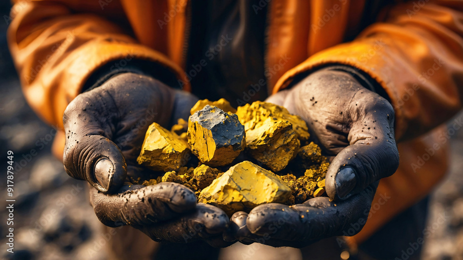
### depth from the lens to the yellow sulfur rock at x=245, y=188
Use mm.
308

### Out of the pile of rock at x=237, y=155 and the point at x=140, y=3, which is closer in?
pile of rock at x=237, y=155

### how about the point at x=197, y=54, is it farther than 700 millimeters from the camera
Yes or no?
no

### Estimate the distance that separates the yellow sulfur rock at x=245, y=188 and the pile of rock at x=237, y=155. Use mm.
50

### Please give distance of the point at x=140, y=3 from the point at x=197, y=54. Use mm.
95

